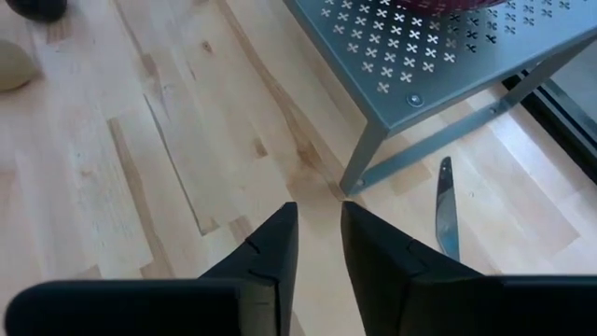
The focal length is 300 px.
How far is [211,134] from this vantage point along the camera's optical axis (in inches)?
12.04

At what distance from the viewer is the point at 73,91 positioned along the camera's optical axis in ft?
1.05

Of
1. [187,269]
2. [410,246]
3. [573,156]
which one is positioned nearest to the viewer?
[410,246]

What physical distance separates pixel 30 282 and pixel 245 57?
289 mm

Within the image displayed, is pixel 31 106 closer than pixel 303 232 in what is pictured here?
No

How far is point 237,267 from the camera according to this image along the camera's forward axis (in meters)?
0.06

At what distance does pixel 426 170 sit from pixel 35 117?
15.66 inches

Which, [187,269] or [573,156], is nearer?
[187,269]

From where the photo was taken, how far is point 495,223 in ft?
0.92

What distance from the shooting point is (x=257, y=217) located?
0.906ft

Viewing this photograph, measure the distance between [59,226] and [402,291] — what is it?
31.4cm

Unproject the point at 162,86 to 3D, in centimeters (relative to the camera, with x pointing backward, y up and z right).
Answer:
(-32.6, 8.6, -14.4)

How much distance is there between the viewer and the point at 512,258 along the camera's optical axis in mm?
267

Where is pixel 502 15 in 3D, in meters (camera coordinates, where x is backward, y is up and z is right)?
(-0.192, 0.096, 0.131)

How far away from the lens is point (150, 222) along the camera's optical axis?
10.71 inches

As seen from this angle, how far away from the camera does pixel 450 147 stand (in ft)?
1.01

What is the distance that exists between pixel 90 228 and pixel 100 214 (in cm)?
1.4

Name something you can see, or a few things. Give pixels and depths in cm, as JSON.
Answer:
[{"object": "thin silver knife", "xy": [446, 222], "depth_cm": 27.8}]
